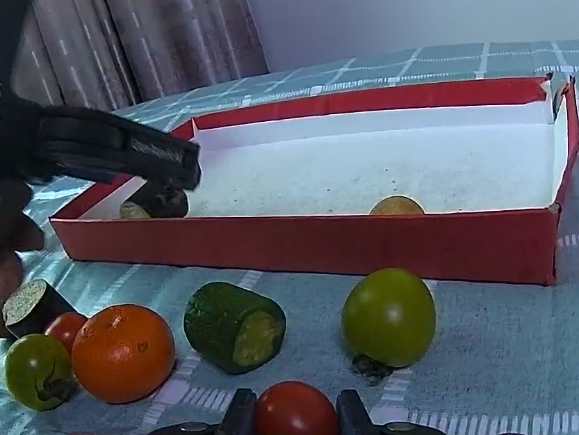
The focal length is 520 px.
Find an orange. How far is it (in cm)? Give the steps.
Location: (125, 346)
Opposite edges: (123, 304), (123, 403)
Apparent span = 403 - 304 = 99 px
Actual span ≈ 4.1 cm
Distance from the camera = focal length · actual span / apparent span = 520 · 4.1 / 99 = 21.5 cm
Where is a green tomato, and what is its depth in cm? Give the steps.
Location: (388, 318)
Opposite edges: (346, 298), (434, 334)
Apparent span = √((434 - 346)² + (334 - 298)²) = 95 px
Actual span ≈ 3.3 cm
Distance from the camera = focal length · actual span / apparent span = 520 · 3.3 / 95 = 18.1 cm
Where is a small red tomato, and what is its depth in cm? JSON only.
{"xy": [295, 415], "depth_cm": 12.1}
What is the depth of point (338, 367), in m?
0.195
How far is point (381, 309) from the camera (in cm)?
17.5
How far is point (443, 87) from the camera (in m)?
0.347
